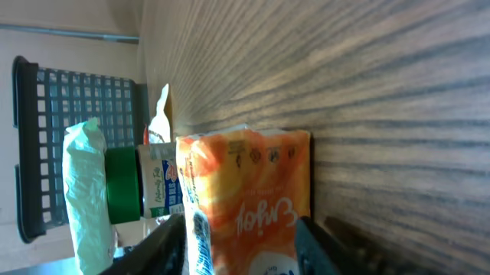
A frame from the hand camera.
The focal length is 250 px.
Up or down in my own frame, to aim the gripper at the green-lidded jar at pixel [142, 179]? down
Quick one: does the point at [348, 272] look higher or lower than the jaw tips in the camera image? lower
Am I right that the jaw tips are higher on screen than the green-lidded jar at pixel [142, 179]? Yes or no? no
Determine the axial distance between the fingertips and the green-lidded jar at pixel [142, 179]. 3.6 inches
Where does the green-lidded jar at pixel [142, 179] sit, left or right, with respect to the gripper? left
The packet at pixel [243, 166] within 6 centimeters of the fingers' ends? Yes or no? yes
